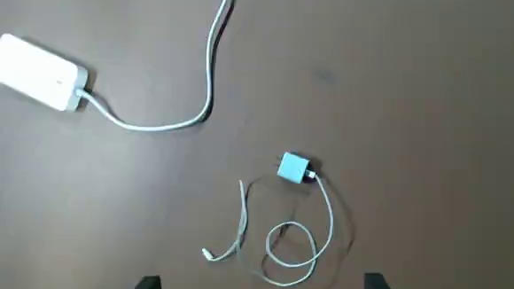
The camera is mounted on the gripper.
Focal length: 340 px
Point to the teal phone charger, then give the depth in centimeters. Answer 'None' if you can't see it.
(x=294, y=167), 57 centimeters
